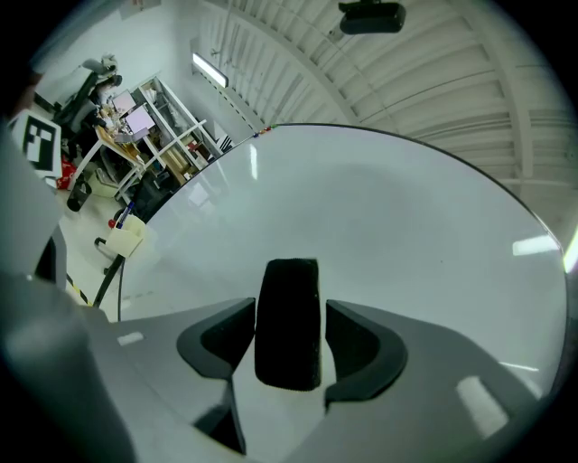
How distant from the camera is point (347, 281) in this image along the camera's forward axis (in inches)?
5.23

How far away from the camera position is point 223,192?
0.990 feet

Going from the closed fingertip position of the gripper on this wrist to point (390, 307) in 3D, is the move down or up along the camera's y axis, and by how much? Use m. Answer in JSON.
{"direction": "down", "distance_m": 0.021}

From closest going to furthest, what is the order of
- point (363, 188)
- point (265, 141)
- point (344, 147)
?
point (363, 188) < point (344, 147) < point (265, 141)

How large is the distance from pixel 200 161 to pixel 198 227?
2.46m

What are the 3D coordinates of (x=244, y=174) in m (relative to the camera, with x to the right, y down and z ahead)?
(-0.118, -0.145, 0.323)

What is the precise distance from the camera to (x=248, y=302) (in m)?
0.10

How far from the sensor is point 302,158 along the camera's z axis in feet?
0.97

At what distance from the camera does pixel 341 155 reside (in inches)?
10.50

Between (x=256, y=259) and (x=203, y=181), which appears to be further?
(x=203, y=181)

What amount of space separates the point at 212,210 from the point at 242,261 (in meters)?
0.16

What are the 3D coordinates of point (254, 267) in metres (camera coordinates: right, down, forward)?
(-0.047, 0.045, 0.168)

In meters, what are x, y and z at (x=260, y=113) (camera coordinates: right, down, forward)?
(-0.602, -2.369, 2.191)

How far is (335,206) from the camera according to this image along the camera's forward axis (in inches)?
7.55

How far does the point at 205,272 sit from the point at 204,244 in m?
0.06

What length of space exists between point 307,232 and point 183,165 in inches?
101.34

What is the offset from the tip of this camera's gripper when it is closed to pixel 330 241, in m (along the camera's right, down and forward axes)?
(0.055, -0.041, 0.057)

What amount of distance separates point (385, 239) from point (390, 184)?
11.0 centimetres

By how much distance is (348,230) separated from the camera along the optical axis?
166 mm

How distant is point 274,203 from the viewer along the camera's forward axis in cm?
22.8

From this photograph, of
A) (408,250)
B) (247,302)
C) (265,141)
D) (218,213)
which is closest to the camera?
(247,302)

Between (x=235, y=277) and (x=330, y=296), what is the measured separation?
0.12 m

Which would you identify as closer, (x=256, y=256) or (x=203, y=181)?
(x=256, y=256)

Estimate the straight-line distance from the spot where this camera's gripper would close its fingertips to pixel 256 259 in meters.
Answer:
0.08

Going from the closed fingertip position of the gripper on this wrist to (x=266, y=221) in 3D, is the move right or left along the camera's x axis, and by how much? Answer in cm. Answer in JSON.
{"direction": "left", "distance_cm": 3.0}

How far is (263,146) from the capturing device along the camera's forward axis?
0.42m
